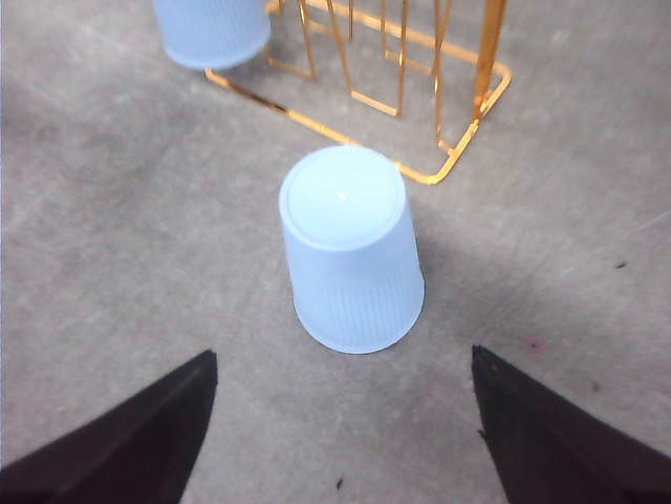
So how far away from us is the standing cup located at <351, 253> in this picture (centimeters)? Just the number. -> 19.9
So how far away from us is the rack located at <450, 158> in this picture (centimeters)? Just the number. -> 33.7
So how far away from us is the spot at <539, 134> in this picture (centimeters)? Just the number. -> 34.2
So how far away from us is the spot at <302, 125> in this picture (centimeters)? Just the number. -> 36.7
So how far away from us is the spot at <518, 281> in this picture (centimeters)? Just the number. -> 29.3
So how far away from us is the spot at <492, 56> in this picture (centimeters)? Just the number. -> 29.4
